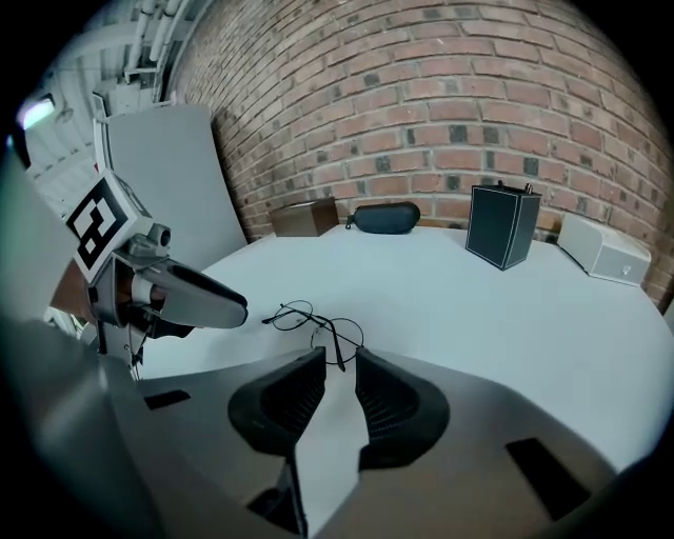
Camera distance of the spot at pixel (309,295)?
Estimated at 23.5 cm.

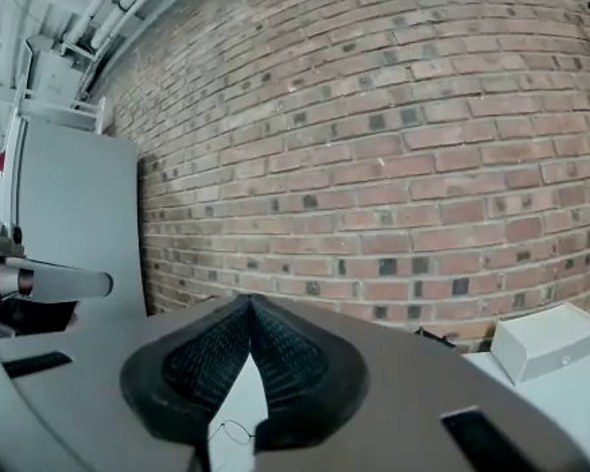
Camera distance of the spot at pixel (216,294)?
Estimated at 70.7 cm.

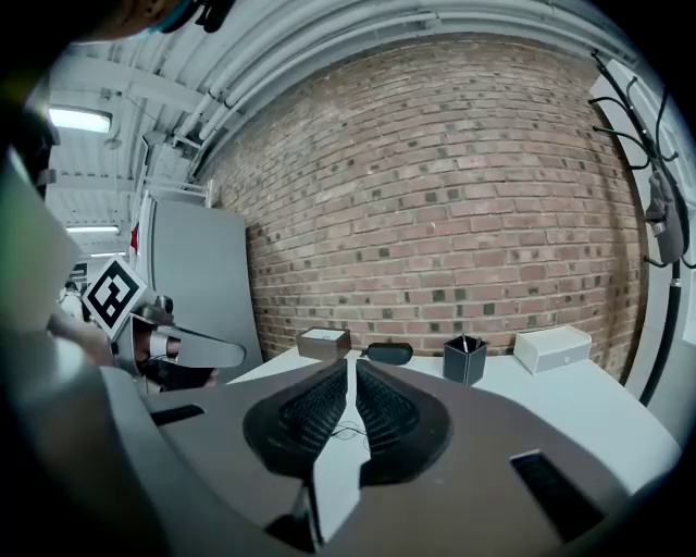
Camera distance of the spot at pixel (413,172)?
Estimated at 53.2 cm.

